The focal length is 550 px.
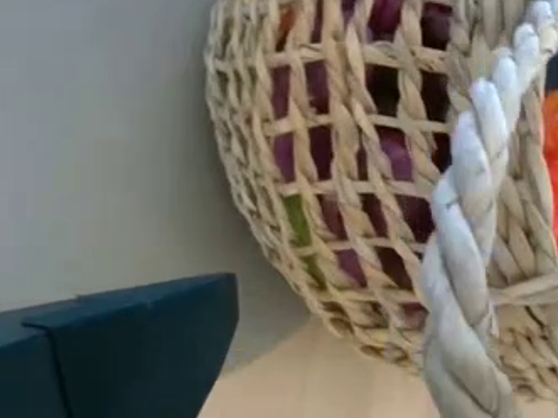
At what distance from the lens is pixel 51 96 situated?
302 millimetres

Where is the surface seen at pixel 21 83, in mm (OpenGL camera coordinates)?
(-125, 62, -297)

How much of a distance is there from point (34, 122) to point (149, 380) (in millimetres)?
240

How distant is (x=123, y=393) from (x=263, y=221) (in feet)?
0.593

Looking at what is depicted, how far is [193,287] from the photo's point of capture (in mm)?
101

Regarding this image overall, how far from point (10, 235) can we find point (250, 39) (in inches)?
5.76

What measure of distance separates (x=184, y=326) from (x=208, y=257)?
0.229m

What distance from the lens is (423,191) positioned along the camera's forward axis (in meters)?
0.199

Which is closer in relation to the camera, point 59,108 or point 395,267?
point 395,267

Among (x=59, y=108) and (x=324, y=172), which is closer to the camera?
(x=324, y=172)

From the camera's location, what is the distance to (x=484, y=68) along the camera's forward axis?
17.1 centimetres

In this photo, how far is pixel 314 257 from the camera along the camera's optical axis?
0.243 m

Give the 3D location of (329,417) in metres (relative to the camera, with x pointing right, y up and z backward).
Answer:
(0.033, -0.131, -0.343)

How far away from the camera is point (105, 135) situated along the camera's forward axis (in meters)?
0.311

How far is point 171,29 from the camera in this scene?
338 mm

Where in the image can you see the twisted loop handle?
(488, 233)

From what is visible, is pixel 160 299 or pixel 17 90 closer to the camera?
pixel 160 299

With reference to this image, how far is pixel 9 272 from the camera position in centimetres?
28.1
